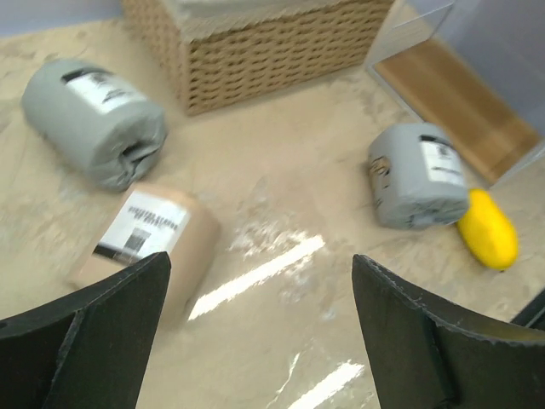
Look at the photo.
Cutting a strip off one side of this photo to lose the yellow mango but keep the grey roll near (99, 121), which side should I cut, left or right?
right
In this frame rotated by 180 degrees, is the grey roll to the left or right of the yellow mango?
right
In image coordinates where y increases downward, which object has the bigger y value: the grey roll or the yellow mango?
the yellow mango
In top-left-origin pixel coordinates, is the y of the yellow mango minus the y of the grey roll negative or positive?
positive
